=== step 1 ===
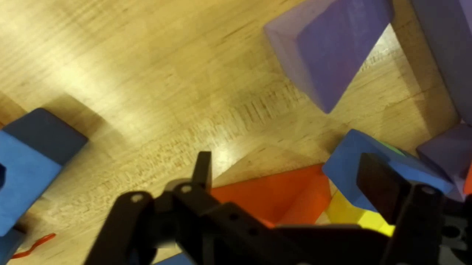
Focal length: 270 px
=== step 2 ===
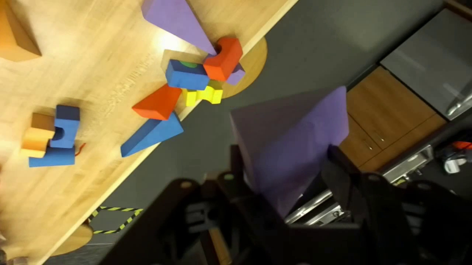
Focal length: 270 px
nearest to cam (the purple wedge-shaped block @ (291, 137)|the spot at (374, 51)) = The purple wedge-shaped block @ (291, 137).
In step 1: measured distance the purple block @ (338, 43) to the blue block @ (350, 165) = 8.6 centimeters.
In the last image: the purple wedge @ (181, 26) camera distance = 42.1 centimeters.
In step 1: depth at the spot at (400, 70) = 18.7 centimeters.
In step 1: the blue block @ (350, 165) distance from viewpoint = 18.1 centimeters.
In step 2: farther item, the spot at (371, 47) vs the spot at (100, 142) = The spot at (371, 47).
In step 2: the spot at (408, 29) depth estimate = 226.4 centimeters.
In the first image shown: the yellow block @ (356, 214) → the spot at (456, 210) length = 8.9 centimeters.
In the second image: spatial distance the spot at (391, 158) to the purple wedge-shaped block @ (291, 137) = 231.1 centimeters.
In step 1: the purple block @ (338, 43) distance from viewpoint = 13.4 centimeters.
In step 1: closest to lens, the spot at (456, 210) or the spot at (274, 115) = The spot at (456, 210).
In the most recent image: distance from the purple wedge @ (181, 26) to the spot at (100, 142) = 32.0 centimeters.
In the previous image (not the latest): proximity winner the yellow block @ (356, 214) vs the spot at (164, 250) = The yellow block @ (356, 214).
